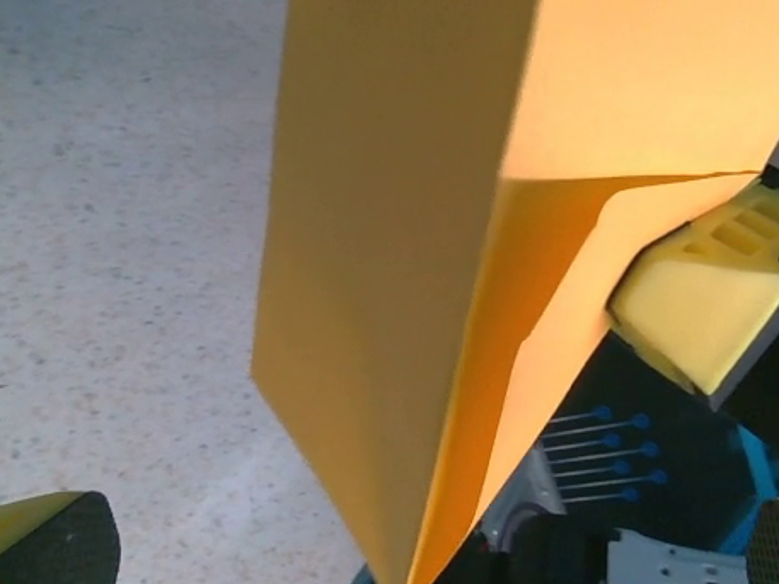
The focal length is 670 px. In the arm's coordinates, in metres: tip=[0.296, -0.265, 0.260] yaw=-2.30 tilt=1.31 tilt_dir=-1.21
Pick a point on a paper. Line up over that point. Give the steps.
Paper: at (536, 68)
Spot straight below the gripper: left of the image
Gap right in the image ~ -0.023 m (measured parallel to the ground, though from here the point appears right of the landing spot)
Gap up in the image ~ 0.054 m
Image right, in the arm's axes = (cos(yaw), sin(yaw)) = (cos(-2.30), sin(-2.30)) = (-0.666, -0.746)
Image up, in the arm's axes = (-sin(yaw), cos(yaw)) = (0.746, -0.666)
Move = gap right * image right + gap up * image up = -0.023 * (-0.666, -0.746) + 0.054 * (0.746, -0.666) = (0.056, -0.019) m
Goal = tip + move = (0.296, -0.265) + (0.056, -0.019) = (0.352, -0.284) m
Distance to move = sqrt(0.056**2 + (-0.019)**2) = 0.059 m
Lined up already (within 0.02 m)? 0.059 >= 0.02, so no
